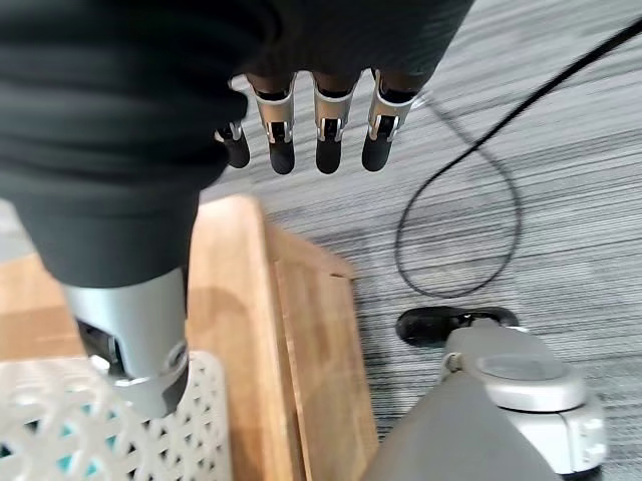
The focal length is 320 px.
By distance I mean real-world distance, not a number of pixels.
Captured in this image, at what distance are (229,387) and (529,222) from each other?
0.556 m

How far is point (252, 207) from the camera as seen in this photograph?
0.715 feet

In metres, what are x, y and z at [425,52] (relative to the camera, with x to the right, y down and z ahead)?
(0.026, -0.044, 0.069)

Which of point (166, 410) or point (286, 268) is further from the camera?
point (286, 268)

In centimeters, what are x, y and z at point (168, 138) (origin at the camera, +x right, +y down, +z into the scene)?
(-2.1, -1.8, 4.8)

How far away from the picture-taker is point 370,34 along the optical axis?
0.197 feet

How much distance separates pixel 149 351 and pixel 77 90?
53 millimetres

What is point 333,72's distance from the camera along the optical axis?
70mm

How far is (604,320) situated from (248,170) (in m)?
0.707

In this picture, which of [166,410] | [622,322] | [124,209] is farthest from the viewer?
[622,322]

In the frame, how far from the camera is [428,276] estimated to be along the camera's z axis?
0.567 metres

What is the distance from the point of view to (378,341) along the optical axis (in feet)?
1.893

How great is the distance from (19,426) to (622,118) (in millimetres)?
799

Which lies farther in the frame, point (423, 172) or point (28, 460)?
point (423, 172)

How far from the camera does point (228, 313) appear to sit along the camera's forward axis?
0.716 feet

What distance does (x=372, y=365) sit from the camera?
57.4 centimetres

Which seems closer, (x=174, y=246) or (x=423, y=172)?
(x=174, y=246)

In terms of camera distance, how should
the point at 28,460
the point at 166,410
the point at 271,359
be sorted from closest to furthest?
the point at 166,410, the point at 28,460, the point at 271,359

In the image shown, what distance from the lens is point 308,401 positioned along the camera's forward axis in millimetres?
227

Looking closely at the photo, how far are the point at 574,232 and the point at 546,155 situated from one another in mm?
139

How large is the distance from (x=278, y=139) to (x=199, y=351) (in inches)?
6.20

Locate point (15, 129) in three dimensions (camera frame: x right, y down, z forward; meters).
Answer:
(-0.039, -0.017, 0.042)

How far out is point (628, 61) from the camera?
516 mm
